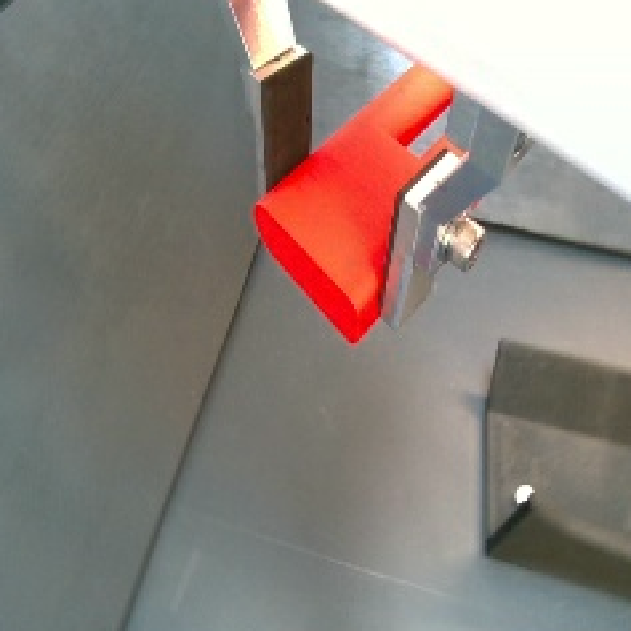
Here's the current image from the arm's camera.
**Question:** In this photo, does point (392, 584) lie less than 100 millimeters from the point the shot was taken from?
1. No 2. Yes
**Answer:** 1. No

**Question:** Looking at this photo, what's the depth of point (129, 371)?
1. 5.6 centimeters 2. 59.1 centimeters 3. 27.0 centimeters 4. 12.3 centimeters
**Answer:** 3. 27.0 centimeters

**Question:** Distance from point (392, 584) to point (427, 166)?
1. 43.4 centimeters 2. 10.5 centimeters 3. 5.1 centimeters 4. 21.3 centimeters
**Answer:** 4. 21.3 centimeters

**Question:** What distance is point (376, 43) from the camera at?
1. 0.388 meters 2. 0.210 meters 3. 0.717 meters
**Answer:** 1. 0.388 meters

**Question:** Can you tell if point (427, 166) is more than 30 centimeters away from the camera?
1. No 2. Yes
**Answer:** 1. No

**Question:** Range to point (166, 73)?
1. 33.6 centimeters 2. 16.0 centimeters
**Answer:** 1. 33.6 centimeters

